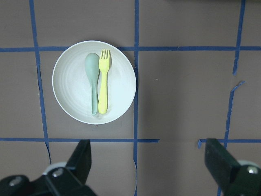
How far vertically does the pale-yellow fork @ (102, 81) sit from the gripper's forward line, in the gripper's own frame in cm?
Up by 1.3 centimeters

The pale-yellow fork @ (102, 81) - right of the hand or not? Write 1 for yes and 0 for no.
0

Tool tip moves 70 centimeters along its heading. Still short of the pale-yellow fork @ (102, 81) afterwards? Write 1 for yes and 0 for no.
0

